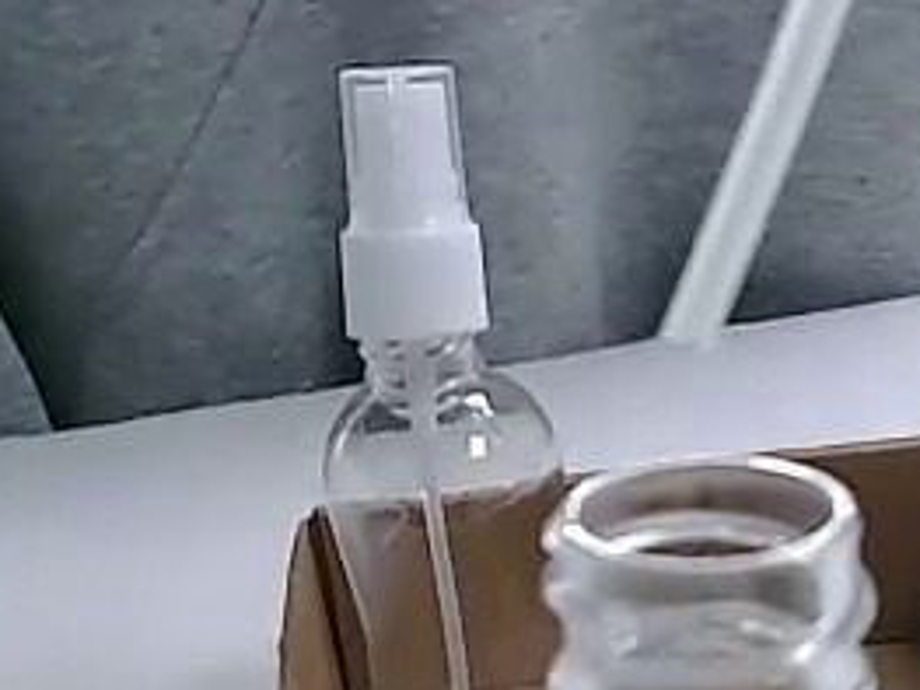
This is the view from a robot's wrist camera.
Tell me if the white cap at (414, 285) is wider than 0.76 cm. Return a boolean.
true
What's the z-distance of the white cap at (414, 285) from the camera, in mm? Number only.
263
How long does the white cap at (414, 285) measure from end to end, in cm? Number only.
4.3
